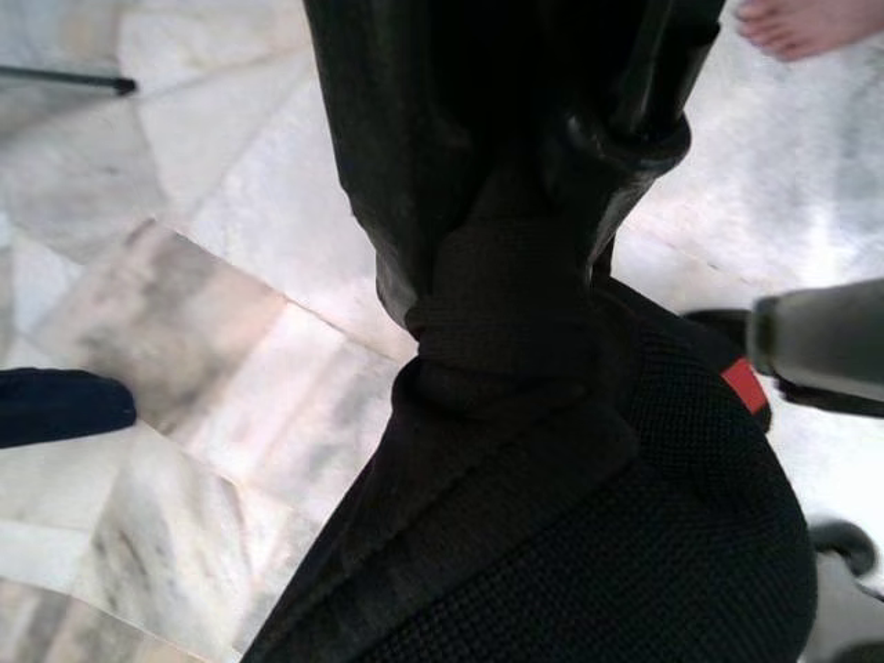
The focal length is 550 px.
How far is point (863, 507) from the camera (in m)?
0.629
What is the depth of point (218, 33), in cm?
86.5
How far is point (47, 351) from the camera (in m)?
0.942
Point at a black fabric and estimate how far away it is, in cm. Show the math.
Pixel: (47, 406)
Edges: (68, 370), (68, 438)
Apparent span = 438 − 370 = 68 px
True span ≈ 9.5 cm
Depth = focal length × true span / apparent span = 550 × 9.5 / 68 = 76.8 cm
